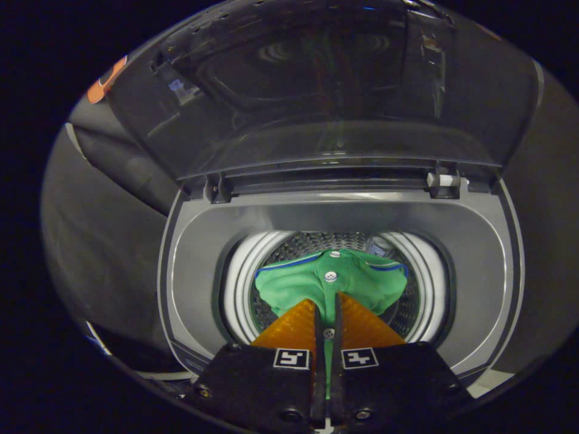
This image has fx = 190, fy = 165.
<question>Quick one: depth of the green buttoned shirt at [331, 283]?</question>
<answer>approximately 13.5 cm</answer>
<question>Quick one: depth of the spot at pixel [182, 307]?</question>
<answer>approximately 16.0 cm</answer>
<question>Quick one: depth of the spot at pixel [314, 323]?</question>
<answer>approximately 9.6 cm</answer>
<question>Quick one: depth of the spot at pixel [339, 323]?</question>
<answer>approximately 9.2 cm</answer>
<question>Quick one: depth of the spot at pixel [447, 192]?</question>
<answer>approximately 11.5 cm</answer>
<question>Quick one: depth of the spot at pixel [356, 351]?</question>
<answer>approximately 6.1 cm</answer>
